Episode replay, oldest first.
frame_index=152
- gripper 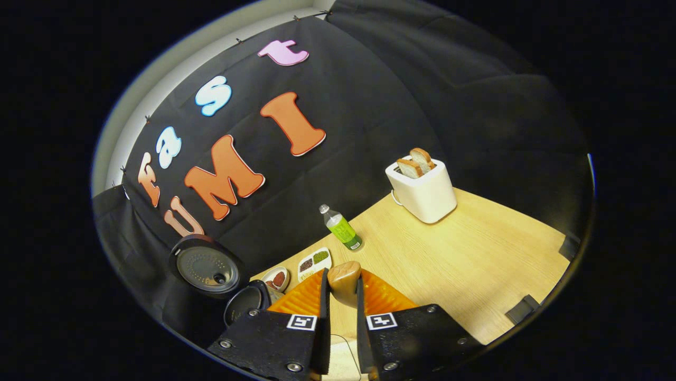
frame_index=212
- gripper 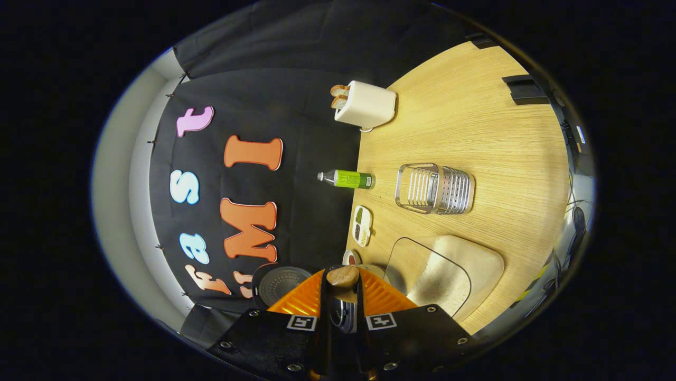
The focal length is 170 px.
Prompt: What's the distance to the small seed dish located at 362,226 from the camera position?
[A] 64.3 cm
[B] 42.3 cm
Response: [A]

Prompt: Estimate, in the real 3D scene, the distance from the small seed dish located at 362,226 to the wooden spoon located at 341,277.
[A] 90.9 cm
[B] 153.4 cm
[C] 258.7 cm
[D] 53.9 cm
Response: [D]

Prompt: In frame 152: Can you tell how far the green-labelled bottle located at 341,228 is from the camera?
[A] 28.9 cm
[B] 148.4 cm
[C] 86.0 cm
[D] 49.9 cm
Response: [D]

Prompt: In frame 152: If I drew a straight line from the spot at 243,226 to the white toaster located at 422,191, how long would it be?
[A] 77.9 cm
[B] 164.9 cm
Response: [A]

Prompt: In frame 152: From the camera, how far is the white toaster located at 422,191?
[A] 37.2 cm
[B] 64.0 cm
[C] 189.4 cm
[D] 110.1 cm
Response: [A]

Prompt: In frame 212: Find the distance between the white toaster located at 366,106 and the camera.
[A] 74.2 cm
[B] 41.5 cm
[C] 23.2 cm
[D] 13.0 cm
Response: [B]

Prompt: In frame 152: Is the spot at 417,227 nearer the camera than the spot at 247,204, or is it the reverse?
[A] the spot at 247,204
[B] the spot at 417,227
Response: [B]

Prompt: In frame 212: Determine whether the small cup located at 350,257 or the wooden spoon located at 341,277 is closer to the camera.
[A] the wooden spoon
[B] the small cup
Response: [A]

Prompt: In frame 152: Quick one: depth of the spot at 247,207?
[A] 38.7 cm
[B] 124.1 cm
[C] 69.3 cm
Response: [C]

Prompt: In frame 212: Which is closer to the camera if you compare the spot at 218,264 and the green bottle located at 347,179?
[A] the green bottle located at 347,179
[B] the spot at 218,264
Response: [A]

